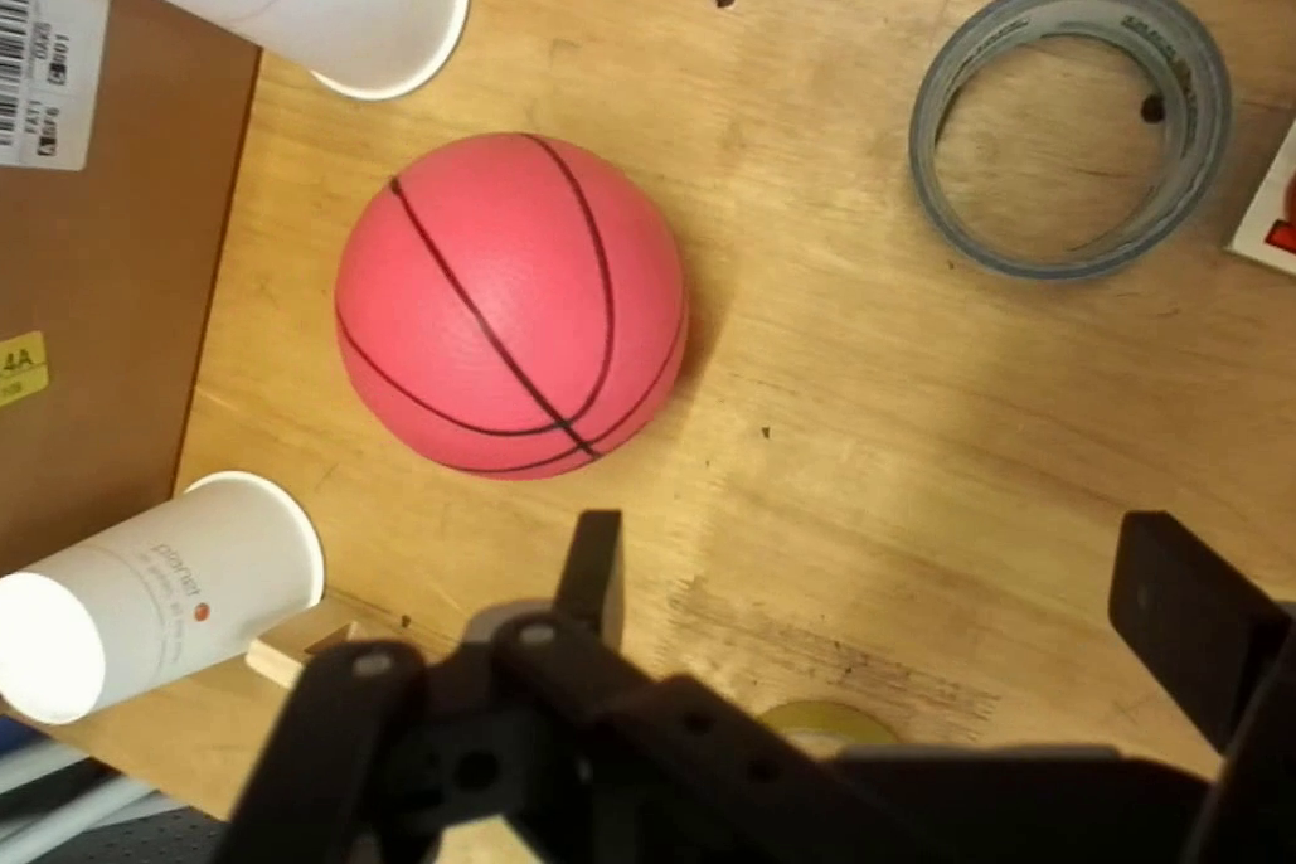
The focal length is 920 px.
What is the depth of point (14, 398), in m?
0.34
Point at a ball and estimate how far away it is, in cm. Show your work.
Location: (511, 306)
Edges: (334, 306), (688, 306)
Size in the image = 688 - 334 = 354 px
Real size ≈ 11.1 cm
Distance = focal length × real size / size in the image = 920 × 11.1 / 354 = 28.8 cm
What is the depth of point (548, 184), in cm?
27.7
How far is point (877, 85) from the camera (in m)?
0.34
